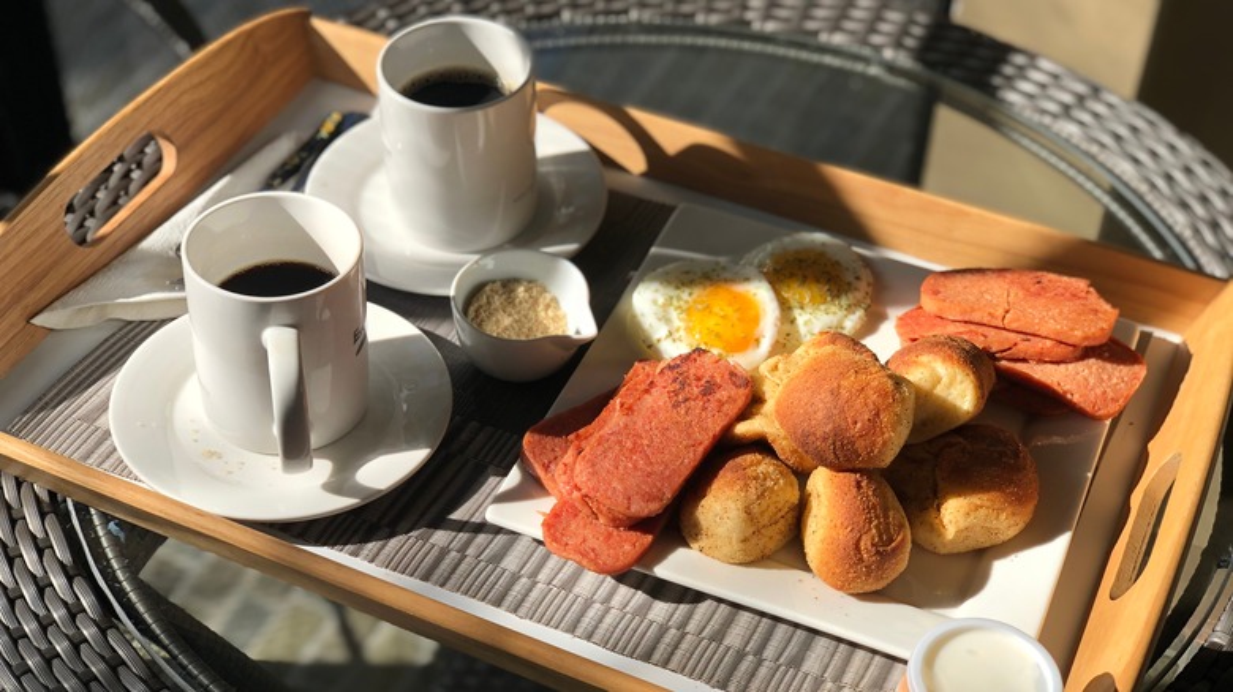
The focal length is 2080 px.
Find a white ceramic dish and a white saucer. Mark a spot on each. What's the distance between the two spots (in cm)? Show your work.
White ceramic dish: at (786, 575), depth: about 91.6 cm
White saucer: at (258, 477), depth: about 94.6 cm
Gap in the image plane: about 24.1 cm
Depth gap = 94.6 - 91.6 = 3.0 cm
Distance = sqrt(gap in the image plane^2 + depth gap^2) = sqrt(24.1^2 + 3.0^2) = 24.3 cm
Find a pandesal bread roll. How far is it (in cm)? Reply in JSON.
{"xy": [966, 488], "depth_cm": 92.0}
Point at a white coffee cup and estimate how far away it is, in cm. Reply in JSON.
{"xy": [275, 323], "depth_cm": 89.8}
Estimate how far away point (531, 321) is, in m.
1.015
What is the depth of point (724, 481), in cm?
91.2
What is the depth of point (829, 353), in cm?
93.6
